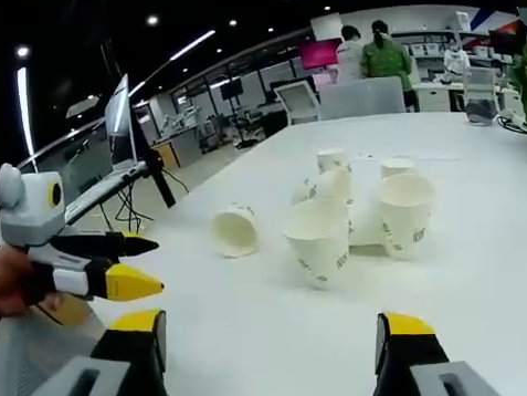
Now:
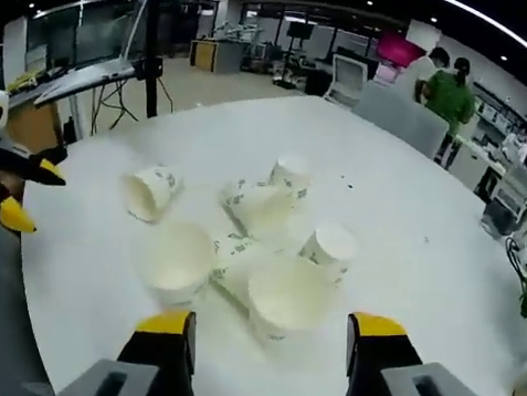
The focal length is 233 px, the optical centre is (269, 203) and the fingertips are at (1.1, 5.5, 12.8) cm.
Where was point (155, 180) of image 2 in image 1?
[242, 211]
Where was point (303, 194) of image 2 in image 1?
[349, 168]
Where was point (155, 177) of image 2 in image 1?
[239, 210]
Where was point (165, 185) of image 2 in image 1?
[249, 213]
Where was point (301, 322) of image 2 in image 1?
[425, 197]
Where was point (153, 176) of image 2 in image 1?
[237, 209]
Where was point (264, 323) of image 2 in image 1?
[407, 214]
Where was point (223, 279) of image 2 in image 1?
[353, 231]
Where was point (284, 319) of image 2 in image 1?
[416, 201]
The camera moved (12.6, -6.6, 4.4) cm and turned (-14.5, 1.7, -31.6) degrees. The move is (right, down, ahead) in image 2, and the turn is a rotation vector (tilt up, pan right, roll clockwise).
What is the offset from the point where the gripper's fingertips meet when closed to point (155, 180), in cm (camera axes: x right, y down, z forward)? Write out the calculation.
Same point in image 1: (242, 211)
Lens distortion: too large to triangulate
Estimated depth ≈ 28.5 cm
Right of the camera ≈ -15.4 cm
Down from the camera ≈ -3.0 cm
Offset = (right, down, depth) - fingertips = (-15.4, -3.0, 28.5) - (1.1, 5.5, 12.8) = (-16.5, -8.5, 15.7) cm
Between the fingers? no
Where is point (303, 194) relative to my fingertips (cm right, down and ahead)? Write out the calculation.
Same point in image 1: (349, 168)
Lens distortion: too large to triangulate
Estimated depth ≈ 34.8 cm
Right of the camera = (x - centre x) * depth / focal length = (303 - 269) * 34.8 / 233 = 5.1 cm
Down from the camera = (y - centre y) * depth / focal length = (194 - 203) * 34.8 / 233 = -1.3 cm
Offset = (right, down, depth) - fingertips = (5.1, -1.3, 34.8) - (1.1, 5.5, 12.8) = (4.0, -6.8, 22.0) cm
Between the fingers? no
